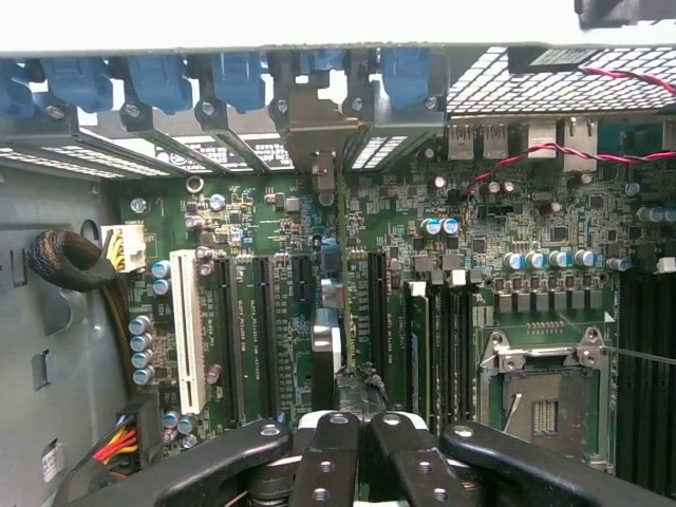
(1) Ranking the spot at (593, 17) and the spot at (659, 449) by distance from the camera, which comes out farther?
Solution: The spot at (659, 449).
(2) Estimate the distance from the camera to the spot at (448, 386). I need it in centimeters.
Solution: 23.2 cm.
(3) Of the spot at (544, 39) and the spot at (670, 226), which one is farther from the camera?
Solution: The spot at (670, 226).
(4) Q: distance between the spot at (593, 17) and the spot at (284, 209)? I need it in centimeters.
Solution: 16.8 cm.
(5) the depth at the spot at (284, 209)? I need it in centimeters.
Solution: 22.4 cm.
(6) How far is the spot at (659, 449) from the spot at (448, 386)? I need it in centimeters.
Solution: 13.3 cm.
